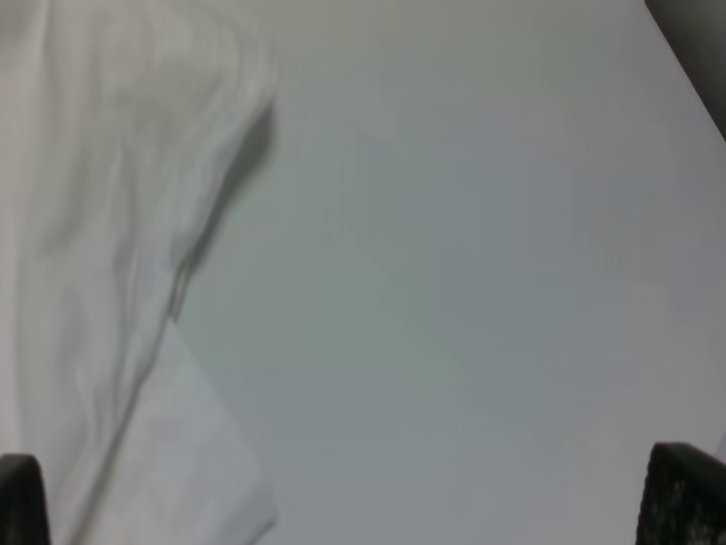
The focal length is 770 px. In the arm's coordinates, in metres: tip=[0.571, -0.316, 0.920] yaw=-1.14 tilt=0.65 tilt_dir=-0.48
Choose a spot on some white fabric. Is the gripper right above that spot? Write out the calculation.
White fabric: pixel (77, 127)
Going straight down, the gripper lands at: (68, 398)
Offset right in the picture ≈ 0.005 m
Offset up in the picture ≈ 0.094 m
Picture right, in the arm's axes = (cos(yaw), sin(yaw)) = (cos(-1.14), sin(-1.14)) = (0.418, -0.909)
Picture up, in the arm's axes = (-sin(yaw), cos(yaw)) = (0.909, 0.418)
Move = offset right × picture right + offset up × picture up = 0.005 × (0.418, -0.909) + 0.094 × (0.909, 0.418) = (0.088, 0.035) m
Target = tip + move = (0.571, -0.316) + (0.088, 0.035) = (0.659, -0.281) m
Length of the move = √(0.088² + 0.035²) = 0.095 m
Lined up (within 0.02 m)? 0.095 ≥ 0.02, so no
